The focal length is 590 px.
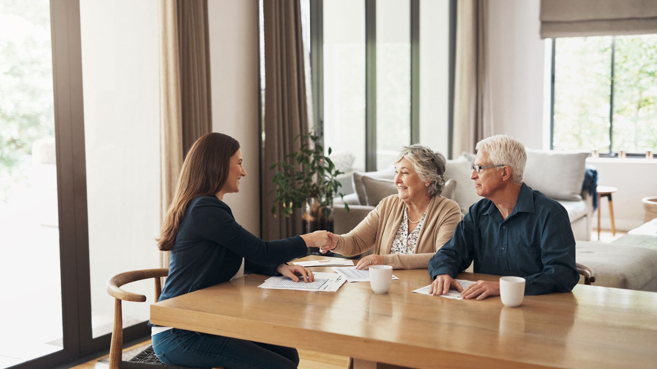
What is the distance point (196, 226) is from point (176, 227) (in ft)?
0.29

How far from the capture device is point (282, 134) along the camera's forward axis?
4.36 meters

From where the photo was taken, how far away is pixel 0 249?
281 cm

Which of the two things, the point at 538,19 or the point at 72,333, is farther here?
the point at 538,19

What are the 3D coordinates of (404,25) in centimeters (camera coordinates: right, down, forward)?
(80, -167, 618)

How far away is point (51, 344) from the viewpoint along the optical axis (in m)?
3.06

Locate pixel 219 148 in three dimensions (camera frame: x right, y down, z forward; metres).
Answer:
(-0.38, -0.12, 2.05)

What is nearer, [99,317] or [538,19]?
[99,317]

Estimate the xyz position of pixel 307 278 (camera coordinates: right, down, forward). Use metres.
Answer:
(-0.07, 0.32, 1.99)

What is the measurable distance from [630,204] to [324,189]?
15.1ft

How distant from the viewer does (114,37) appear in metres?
3.31

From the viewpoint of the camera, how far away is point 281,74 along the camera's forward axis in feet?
14.1

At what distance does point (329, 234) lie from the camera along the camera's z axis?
2375 mm

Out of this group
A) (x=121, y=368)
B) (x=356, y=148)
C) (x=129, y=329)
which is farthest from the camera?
(x=356, y=148)

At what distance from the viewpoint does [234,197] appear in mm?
4176

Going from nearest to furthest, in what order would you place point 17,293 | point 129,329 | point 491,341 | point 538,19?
point 491,341
point 17,293
point 129,329
point 538,19

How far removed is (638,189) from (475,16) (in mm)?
2851

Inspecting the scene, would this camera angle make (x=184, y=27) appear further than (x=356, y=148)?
No

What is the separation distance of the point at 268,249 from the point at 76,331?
5.64 ft

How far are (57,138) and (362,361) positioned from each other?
2.15m

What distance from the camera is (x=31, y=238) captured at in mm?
2945

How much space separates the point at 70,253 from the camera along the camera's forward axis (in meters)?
3.10

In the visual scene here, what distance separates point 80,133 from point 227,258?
156 cm
